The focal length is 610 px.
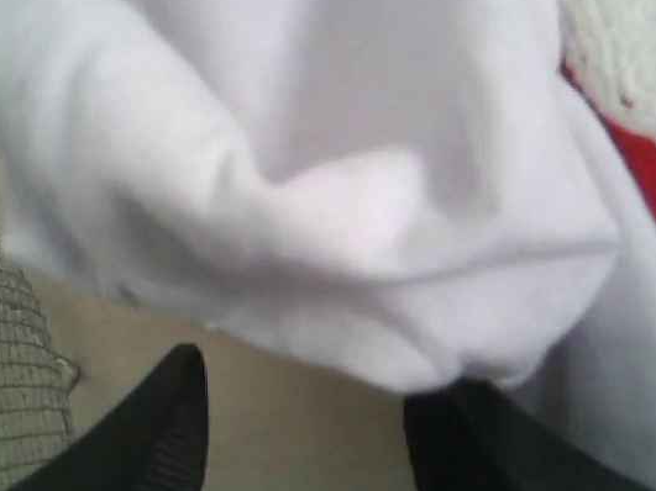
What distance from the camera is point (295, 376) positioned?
13.4cm

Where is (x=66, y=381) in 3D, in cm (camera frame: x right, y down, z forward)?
(-8.3, 4.3, 19.2)

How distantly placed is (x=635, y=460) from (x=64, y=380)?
16.4 cm

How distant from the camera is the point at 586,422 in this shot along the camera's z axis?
0.09m

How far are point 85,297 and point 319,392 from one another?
99 mm

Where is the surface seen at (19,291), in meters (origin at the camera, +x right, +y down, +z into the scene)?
(-0.109, 0.016, 0.214)

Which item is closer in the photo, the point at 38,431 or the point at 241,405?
the point at 241,405

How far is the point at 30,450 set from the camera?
0.20 m

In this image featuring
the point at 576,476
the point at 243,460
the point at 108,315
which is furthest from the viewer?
the point at 108,315

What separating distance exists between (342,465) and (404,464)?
0.01 metres

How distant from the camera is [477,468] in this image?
78 millimetres

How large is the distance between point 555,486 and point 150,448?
0.05 meters

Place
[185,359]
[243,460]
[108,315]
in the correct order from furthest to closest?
[108,315] > [243,460] > [185,359]

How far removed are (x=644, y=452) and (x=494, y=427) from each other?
0.068 ft

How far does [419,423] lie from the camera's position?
106mm

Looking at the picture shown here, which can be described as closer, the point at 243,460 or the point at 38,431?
the point at 243,460

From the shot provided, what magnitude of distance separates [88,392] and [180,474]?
10.6 cm

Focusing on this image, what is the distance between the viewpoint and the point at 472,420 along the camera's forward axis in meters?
0.09

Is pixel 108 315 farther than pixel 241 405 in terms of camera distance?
Yes

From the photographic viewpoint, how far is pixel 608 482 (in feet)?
0.24

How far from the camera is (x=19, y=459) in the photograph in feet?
0.66

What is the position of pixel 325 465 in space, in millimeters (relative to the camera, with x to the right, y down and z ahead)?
(-1, 44, 126)

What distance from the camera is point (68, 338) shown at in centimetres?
19.5
